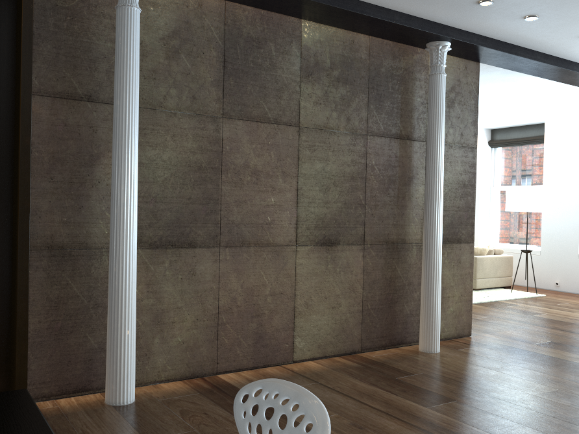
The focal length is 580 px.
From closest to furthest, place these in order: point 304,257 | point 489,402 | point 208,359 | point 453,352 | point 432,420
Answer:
point 432,420, point 489,402, point 208,359, point 304,257, point 453,352

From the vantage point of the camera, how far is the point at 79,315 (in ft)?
12.8

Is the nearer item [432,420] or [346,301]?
[432,420]

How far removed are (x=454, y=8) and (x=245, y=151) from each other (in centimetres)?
209

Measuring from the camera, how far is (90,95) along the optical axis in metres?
3.90

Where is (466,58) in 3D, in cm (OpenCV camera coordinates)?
(180, -162, 588)

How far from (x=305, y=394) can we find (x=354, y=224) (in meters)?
3.77

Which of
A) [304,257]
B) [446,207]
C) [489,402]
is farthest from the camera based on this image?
[446,207]

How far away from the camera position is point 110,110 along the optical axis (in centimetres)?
397

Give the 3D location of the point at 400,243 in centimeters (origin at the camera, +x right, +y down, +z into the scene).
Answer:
(107, 26, 554)

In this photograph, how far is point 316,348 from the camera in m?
5.01

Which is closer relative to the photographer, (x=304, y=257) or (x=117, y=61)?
(x=117, y=61)

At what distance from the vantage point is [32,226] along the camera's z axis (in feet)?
12.2

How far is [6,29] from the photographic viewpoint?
3812 mm

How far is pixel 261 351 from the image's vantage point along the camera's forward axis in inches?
185

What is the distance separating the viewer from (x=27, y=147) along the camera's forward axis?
3680 mm

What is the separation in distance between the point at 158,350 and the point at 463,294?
334 centimetres

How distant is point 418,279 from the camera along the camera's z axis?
5685mm

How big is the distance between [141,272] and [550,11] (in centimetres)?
389

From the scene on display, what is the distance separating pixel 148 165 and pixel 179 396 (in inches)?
64.3

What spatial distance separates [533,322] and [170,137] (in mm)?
5150

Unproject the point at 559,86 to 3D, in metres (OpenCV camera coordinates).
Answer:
(3.53, -1.70, 7.54)

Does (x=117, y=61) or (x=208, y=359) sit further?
(x=208, y=359)
